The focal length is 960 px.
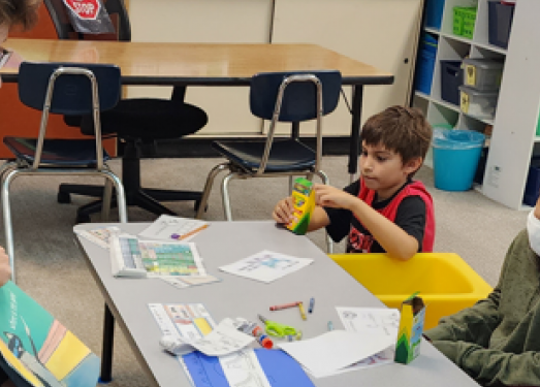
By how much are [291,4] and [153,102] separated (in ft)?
4.52

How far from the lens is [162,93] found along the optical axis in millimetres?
4900

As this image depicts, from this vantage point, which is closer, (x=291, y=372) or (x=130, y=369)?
(x=291, y=372)

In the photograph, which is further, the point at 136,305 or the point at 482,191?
the point at 482,191

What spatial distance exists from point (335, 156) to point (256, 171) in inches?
74.9

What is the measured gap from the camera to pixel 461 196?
15.9 ft

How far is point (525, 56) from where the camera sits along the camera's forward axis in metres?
4.62

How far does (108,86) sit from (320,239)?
4.16 ft

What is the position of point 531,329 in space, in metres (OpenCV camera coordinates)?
(0.56, 0.30, 2.13)

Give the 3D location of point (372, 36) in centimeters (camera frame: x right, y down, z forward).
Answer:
(55, -85, 541)

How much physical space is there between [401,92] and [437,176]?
802 millimetres

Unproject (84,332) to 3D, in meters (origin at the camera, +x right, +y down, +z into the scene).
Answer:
(-0.58, 0.44, 2.97)

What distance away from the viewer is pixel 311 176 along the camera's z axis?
3.64 m

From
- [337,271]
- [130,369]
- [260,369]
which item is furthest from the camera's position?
[130,369]

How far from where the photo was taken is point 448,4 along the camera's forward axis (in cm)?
528

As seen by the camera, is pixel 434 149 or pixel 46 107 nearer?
pixel 46 107

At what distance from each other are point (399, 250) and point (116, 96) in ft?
3.65

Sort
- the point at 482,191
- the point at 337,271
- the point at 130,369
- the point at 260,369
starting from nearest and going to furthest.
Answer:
1. the point at 260,369
2. the point at 337,271
3. the point at 130,369
4. the point at 482,191

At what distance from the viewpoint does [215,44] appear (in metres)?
4.27

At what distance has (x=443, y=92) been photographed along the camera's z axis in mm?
5347

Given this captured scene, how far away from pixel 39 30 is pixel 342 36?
1.62m

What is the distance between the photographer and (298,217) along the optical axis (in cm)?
261

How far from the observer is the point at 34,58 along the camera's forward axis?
11.4ft
